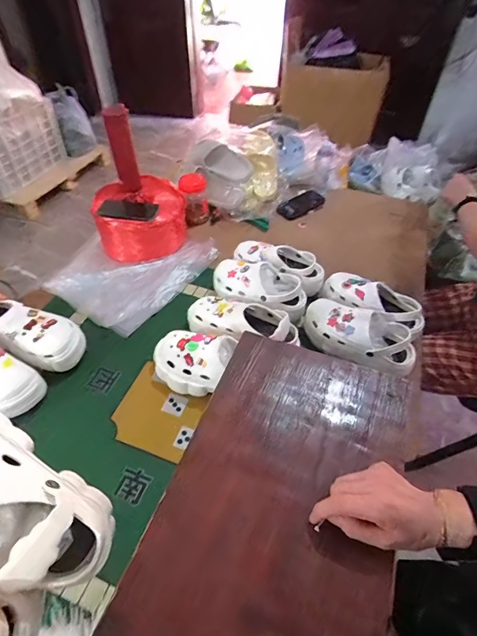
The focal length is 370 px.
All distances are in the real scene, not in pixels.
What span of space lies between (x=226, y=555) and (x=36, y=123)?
8.804 ft

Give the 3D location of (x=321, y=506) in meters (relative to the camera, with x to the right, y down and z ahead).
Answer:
(0.086, 0.194, 0.382)

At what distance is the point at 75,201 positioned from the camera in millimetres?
2516

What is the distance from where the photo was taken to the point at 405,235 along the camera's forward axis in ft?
3.90

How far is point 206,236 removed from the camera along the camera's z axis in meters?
1.14

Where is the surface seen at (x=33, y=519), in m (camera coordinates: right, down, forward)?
(-0.209, 0.205, 0.379)

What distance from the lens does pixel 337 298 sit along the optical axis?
3.054 ft

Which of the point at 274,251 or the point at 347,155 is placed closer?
the point at 274,251

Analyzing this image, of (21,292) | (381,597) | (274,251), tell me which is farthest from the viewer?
(21,292)

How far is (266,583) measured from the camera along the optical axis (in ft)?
1.19

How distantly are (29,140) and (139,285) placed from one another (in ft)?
6.12

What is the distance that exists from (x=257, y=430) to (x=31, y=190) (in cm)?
245.2

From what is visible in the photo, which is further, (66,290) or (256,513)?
(66,290)

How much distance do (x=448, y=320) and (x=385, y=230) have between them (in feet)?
1.19

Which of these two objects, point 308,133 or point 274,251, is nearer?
point 274,251

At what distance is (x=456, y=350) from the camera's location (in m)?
1.08

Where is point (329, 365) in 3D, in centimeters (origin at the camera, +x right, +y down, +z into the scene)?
(13.2, 6.9, 53.9)

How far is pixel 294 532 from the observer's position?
39.4 centimetres

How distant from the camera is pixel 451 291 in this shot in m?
1.24

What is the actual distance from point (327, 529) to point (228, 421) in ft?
0.54

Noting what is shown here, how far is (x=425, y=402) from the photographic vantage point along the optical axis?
1.57 m

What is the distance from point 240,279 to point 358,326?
0.30m

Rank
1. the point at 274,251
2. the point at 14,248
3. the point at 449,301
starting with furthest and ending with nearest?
1. the point at 14,248
2. the point at 449,301
3. the point at 274,251
